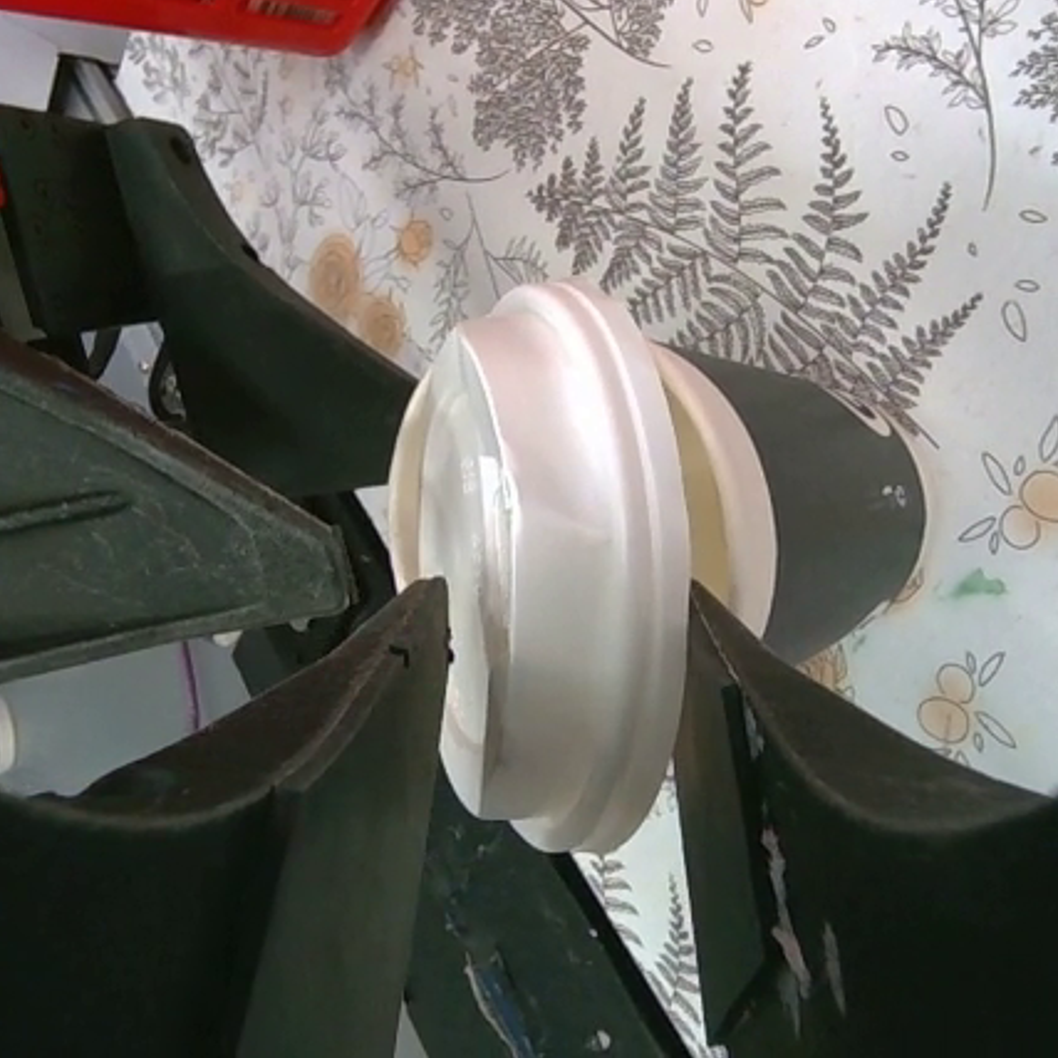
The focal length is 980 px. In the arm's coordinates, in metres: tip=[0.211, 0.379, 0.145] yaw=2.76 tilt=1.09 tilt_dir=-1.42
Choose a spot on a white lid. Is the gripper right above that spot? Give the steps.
White lid: at (538, 484)
Going straight down, the gripper lands at: (554, 601)
Gap right in the image: about 0.005 m
Gap up in the image: about 0.018 m
Image right, in the arm's axes = (cos(yaw), sin(yaw)) = (cos(2.76), sin(2.76)) = (-0.928, 0.372)
Image up, in the arm's axes = (-sin(yaw), cos(yaw)) = (-0.372, -0.928)
Move = gap right * image right + gap up * image up = 0.005 * (-0.928, 0.372) + 0.018 * (-0.372, -0.928) = (-0.011, -0.015) m
New position = tip + move = (0.211, 0.379) + (-0.011, -0.015) = (0.200, 0.364) m
Distance to move = sqrt((-0.011)^2 + (-0.015)^2) = 0.019 m
Lined up (within 0.02 m)? 0.019 < 0.02, so yes
